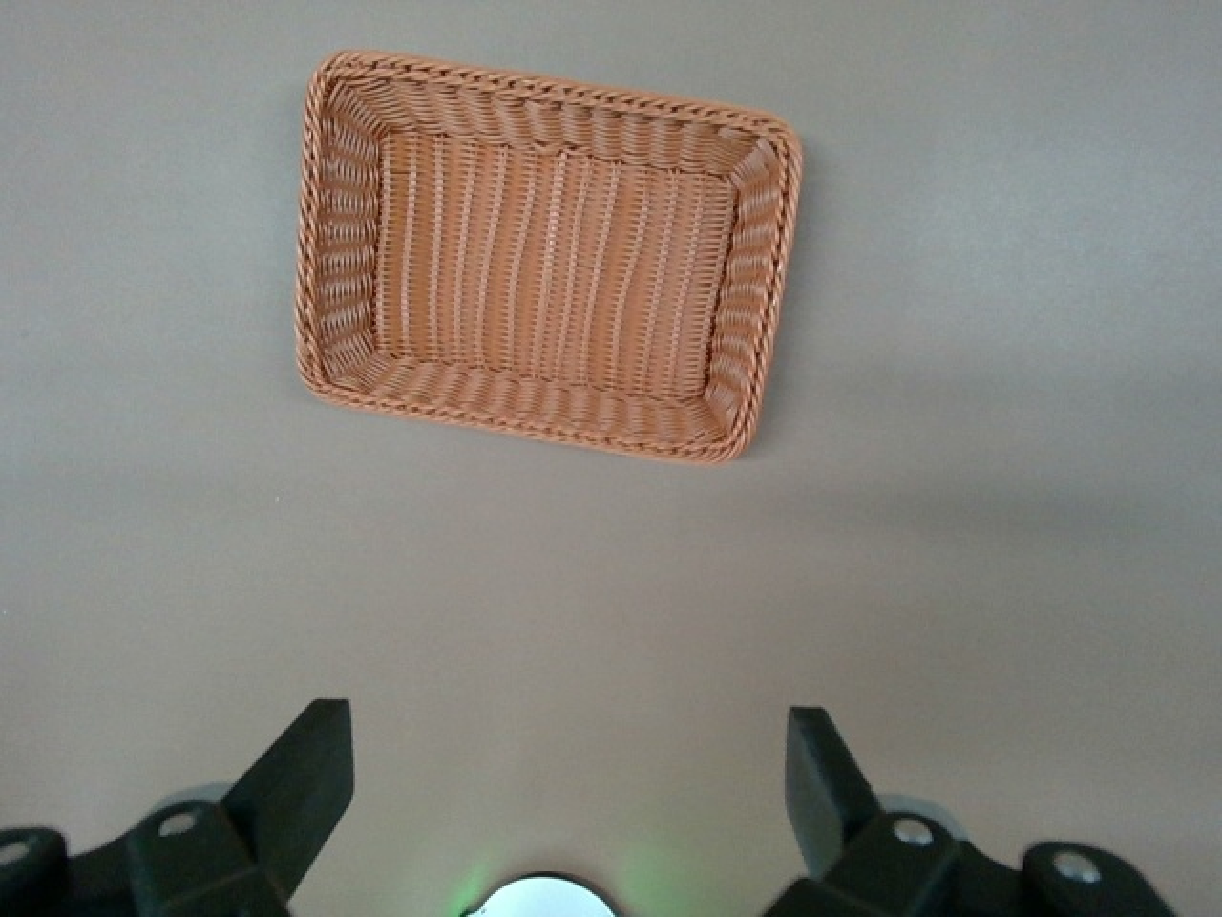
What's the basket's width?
34.4 cm
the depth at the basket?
58.0 cm
